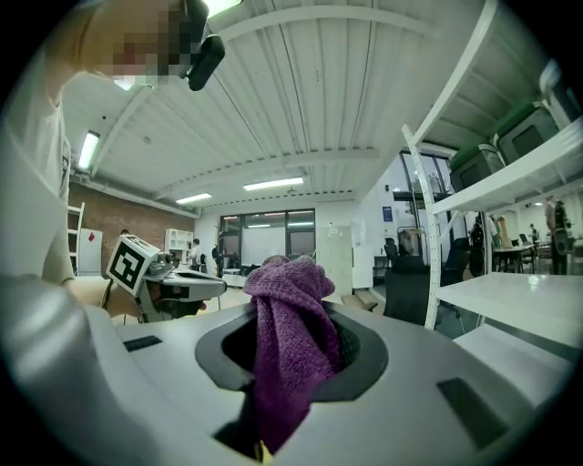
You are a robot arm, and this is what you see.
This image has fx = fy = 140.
Where along the depth axis is the surface at x=240, y=209, counting from the camera? Round it. Reply in plain English.
The surface at x=240, y=209 sits about 4.5 meters away.
Estimate how far the surface at x=197, y=137 lies from the surface at x=288, y=238 in the physical scene. Round it. Reply in plain English.
It's about 3.4 meters.
What distance separates the surface at x=340, y=192 from the surface at x=201, y=133? Round it. Reply in plain English.
Just about 3.5 meters.
The surface at x=242, y=172 or the surface at x=288, y=238: which one is nearer the camera? Reply in plain English.
The surface at x=242, y=172 is nearer the lens.
What's the camera's distance to the surface at x=201, y=133? Round it. Reply in plain English.
The surface at x=201, y=133 sits about 1.5 meters away.
Estimate the true distance between the surface at x=242, y=172 and the surface at x=298, y=230. Round it. Reply in plain English.
About 2.4 meters, straight-line.
So how far away from us is the surface at x=197, y=137 in this picture? Round it. Reply in plain English.
Estimated at 1.6 meters.
distance from camera to the surface at x=340, y=192? Round it. Reply in plain English.
The surface at x=340, y=192 sits about 3.8 meters away.
